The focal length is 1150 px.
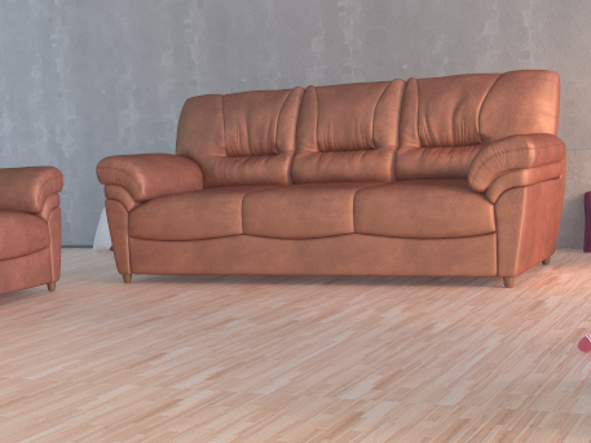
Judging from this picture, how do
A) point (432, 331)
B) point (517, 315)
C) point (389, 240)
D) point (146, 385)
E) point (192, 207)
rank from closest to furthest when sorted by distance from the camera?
point (146, 385)
point (432, 331)
point (517, 315)
point (389, 240)
point (192, 207)

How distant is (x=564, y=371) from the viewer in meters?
3.36

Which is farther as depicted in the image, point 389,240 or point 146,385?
point 389,240

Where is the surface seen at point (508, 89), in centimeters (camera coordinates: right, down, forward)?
(102, -63, 575)

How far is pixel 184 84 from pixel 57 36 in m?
1.05

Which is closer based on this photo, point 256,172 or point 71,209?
point 256,172

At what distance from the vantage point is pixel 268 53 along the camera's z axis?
727 cm

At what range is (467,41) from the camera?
680 centimetres

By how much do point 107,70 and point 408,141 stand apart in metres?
2.67

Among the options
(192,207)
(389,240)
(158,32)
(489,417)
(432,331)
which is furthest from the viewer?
(158,32)

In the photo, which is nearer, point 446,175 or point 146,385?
point 146,385

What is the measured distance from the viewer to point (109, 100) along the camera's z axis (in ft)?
25.4

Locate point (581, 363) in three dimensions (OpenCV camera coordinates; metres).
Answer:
(0.83, 0.42, 3.46)

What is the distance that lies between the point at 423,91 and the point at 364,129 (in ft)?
1.15

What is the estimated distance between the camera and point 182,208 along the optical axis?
561 centimetres

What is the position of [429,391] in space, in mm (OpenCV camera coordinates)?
(361, 464, 3155)

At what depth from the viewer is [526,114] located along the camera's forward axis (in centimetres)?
568

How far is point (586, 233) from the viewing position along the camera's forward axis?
6290mm

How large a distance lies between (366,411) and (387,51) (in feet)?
14.1

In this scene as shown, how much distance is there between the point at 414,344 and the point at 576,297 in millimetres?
1135

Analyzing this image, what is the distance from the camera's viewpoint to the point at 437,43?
6863 millimetres

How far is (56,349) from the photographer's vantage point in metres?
4.00

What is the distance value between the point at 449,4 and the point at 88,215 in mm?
2814
